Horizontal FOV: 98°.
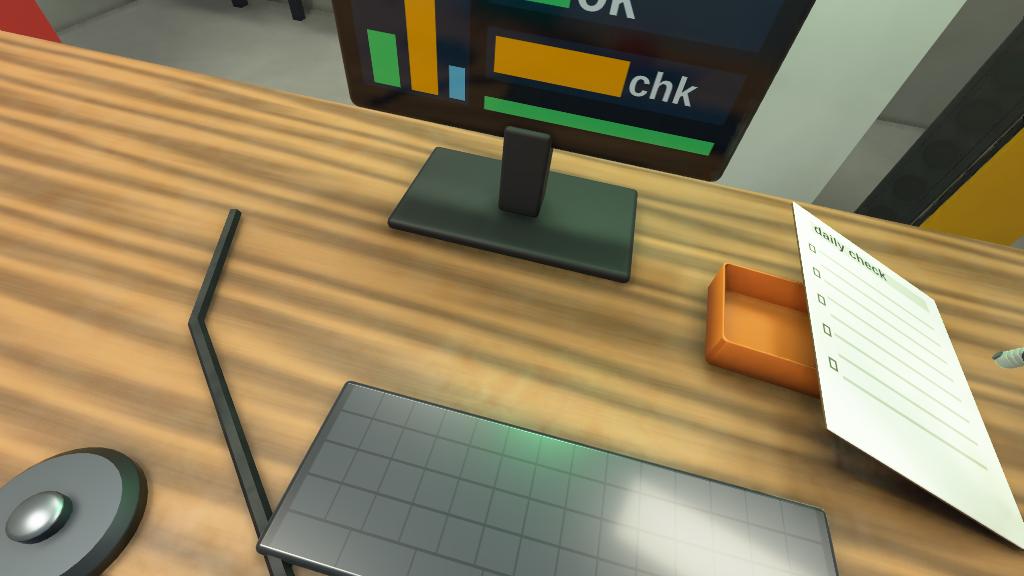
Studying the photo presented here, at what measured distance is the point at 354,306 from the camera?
0.530 m

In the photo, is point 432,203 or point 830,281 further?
point 432,203

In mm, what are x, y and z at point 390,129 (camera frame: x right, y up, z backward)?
(-214, 279, -782)

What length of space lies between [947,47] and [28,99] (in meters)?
3.773

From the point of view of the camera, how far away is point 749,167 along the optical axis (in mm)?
1391

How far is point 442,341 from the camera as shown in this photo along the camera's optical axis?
0.509 metres

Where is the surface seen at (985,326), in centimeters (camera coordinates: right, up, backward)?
(64.2, -5.2, -60.1)

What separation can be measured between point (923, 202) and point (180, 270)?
55.86 inches

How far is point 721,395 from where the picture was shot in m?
0.496

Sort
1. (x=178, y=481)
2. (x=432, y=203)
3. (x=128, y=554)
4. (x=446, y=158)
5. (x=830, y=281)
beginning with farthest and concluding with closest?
(x=446, y=158), (x=432, y=203), (x=830, y=281), (x=178, y=481), (x=128, y=554)

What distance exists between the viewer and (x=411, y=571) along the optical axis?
352mm

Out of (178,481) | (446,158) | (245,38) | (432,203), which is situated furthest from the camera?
(245,38)

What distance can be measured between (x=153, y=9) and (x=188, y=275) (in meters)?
3.530

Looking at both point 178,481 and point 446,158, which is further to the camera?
point 446,158

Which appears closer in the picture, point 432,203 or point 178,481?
point 178,481

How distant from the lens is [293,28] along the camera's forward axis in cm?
288.5

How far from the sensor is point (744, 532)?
0.393 metres

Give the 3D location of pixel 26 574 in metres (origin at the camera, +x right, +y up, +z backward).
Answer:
(-0.355, -0.210, -0.325)

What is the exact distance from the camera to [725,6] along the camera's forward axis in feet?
1.329

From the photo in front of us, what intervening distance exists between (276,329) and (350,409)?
14.6 centimetres

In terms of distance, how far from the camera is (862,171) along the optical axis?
93.24 inches

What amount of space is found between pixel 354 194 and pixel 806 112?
1253 millimetres

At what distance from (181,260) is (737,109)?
0.671m
